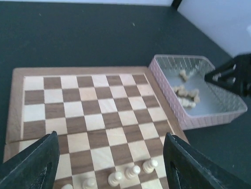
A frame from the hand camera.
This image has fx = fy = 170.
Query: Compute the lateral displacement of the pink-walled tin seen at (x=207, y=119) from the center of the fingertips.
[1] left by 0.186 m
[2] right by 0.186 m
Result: [2] right by 0.186 m
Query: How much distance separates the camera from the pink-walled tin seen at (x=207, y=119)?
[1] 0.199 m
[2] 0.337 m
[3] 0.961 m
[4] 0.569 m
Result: [2] 0.337 m
